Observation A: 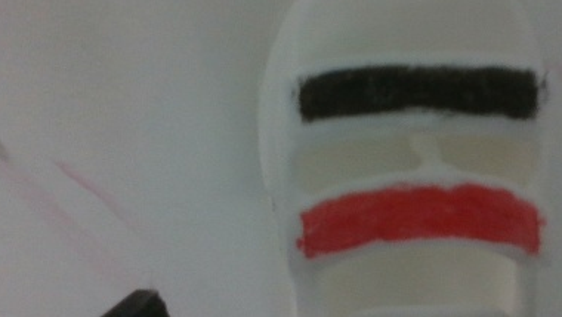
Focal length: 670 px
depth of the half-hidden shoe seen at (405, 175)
It's roughly 12.2 centimetres from the lens.
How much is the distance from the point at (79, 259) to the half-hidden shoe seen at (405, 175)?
They're about 8.8 centimetres apart.
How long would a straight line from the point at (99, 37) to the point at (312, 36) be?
Best guess: 5.0 centimetres.
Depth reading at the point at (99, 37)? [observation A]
15.8 centimetres.
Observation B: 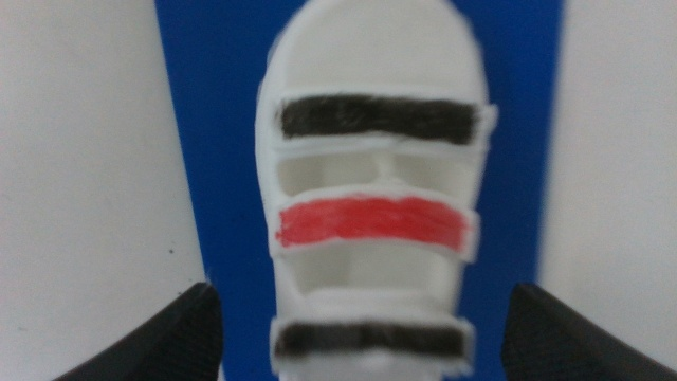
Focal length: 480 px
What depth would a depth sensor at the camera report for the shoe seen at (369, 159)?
That's 11.4 centimetres.
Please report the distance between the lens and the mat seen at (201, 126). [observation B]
13.3 centimetres.
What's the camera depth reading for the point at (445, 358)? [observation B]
That's 10.1 centimetres.
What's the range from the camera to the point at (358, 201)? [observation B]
The depth is 10.9 centimetres.
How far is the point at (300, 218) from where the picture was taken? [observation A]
The point at (300, 218) sits about 12.9 centimetres away.
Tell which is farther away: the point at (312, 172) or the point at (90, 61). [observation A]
the point at (90, 61)
